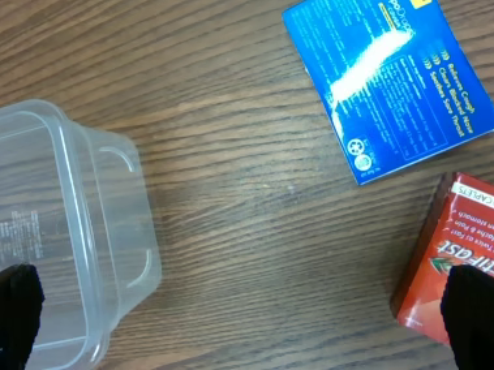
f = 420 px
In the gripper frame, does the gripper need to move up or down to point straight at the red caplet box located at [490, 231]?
Down.
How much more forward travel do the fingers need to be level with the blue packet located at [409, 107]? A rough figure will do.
Approximately 15 cm.
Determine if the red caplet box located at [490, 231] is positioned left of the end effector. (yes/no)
No.
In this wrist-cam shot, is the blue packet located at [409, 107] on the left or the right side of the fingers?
Right.
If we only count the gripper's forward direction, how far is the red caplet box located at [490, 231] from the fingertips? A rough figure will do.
Approximately 10 cm.
